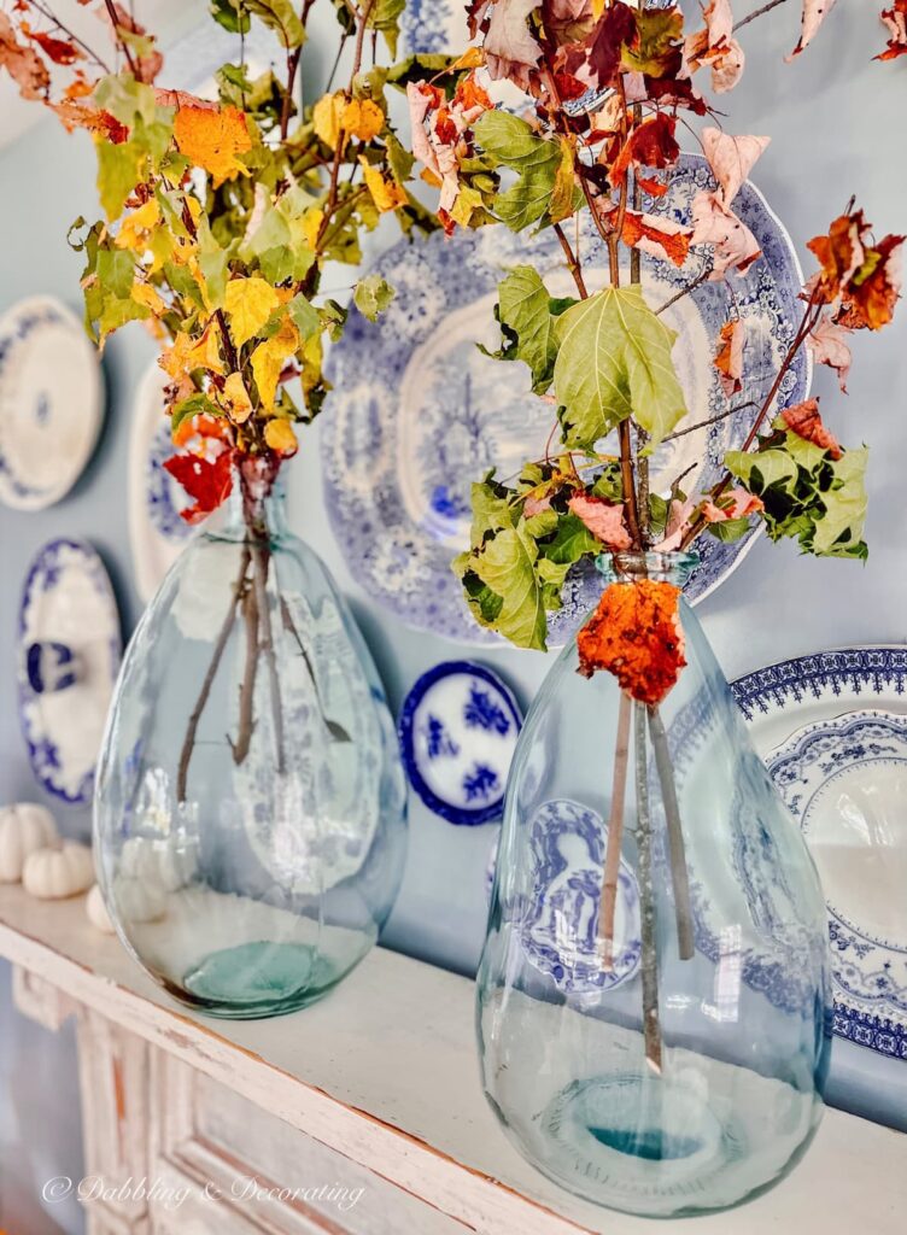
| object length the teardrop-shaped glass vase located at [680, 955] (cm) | 39.5 |
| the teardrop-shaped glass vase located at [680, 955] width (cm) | 20.5 |
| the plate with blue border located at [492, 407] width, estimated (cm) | 42.9 |
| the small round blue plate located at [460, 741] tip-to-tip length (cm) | 13.3 |
